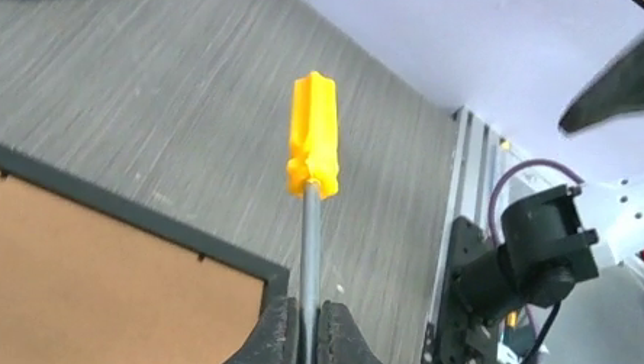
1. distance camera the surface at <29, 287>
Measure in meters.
0.369 meters
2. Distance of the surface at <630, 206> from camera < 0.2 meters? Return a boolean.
false
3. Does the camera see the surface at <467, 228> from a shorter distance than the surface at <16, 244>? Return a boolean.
false
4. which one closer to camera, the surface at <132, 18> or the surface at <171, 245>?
the surface at <171, 245>
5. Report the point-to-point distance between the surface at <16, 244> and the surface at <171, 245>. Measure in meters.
0.103 meters
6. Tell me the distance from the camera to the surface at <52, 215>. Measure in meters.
0.403 meters
